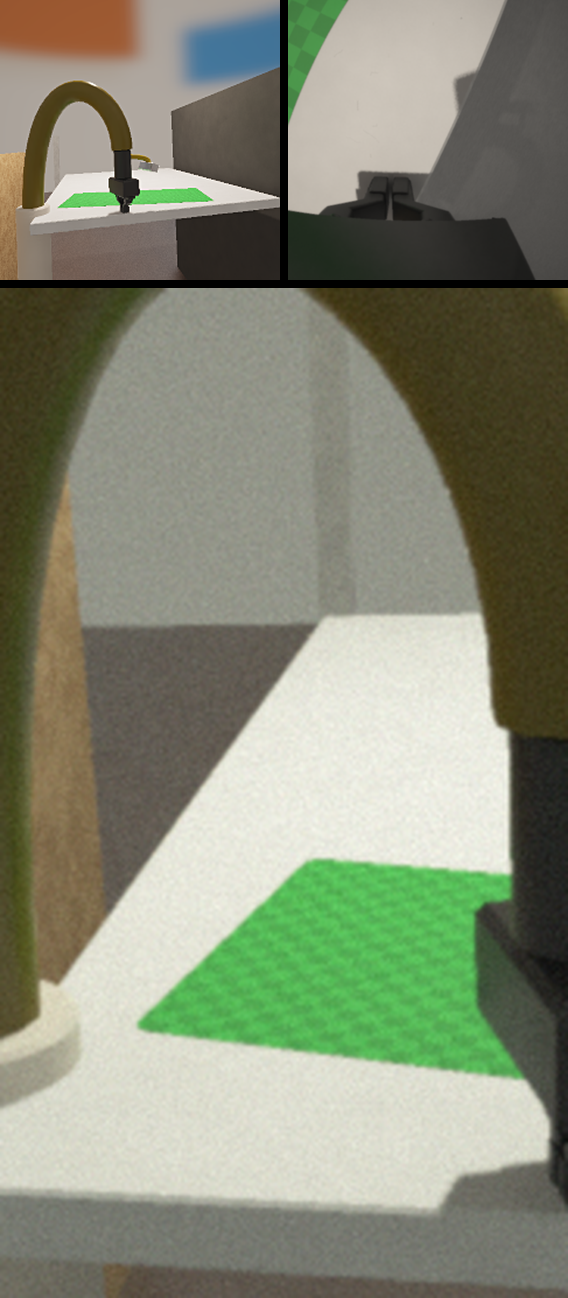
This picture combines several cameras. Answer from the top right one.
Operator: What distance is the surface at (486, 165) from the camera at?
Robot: approximately 0.959 meters
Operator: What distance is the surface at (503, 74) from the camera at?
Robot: approximately 0.817 meters
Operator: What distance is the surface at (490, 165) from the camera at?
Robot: approximately 0.961 meters
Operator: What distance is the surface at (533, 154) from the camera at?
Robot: approximately 0.955 meters
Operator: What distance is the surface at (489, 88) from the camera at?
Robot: approximately 0.836 meters
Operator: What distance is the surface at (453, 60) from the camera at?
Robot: approximately 0.099 meters
